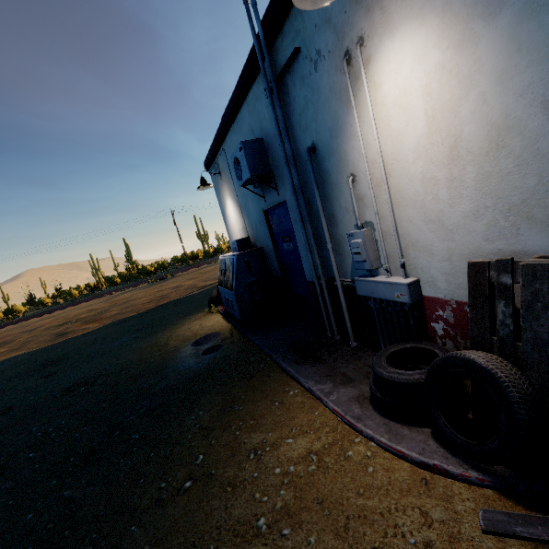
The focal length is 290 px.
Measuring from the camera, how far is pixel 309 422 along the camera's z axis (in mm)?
2800

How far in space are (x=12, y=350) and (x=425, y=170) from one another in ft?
62.6

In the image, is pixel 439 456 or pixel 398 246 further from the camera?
pixel 398 246

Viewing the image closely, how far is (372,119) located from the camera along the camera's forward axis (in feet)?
8.59

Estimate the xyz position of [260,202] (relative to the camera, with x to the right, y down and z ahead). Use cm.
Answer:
(-28, -142, 585)

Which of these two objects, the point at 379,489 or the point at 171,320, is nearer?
the point at 379,489

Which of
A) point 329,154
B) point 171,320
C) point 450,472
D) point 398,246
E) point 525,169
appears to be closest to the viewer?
point 525,169

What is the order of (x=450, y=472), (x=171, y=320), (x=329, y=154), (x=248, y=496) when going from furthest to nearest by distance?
(x=171, y=320) → (x=329, y=154) → (x=248, y=496) → (x=450, y=472)

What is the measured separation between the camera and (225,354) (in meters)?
5.25

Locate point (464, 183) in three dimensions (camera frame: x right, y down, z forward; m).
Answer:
(1.34, -0.64, 2.10)

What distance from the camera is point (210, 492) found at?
2.36 metres

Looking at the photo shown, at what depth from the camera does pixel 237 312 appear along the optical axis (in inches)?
262

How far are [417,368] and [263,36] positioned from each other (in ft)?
14.0

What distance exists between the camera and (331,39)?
9.38 feet

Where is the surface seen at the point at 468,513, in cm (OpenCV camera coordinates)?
(111, 137, 166)

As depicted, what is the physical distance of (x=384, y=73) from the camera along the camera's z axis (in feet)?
7.99

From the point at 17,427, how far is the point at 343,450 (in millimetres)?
5905

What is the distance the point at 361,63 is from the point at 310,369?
3195mm

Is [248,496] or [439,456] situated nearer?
[439,456]

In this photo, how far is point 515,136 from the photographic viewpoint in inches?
69.1

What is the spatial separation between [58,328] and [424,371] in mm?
20387

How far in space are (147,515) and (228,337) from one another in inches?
152

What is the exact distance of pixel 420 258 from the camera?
2648 millimetres
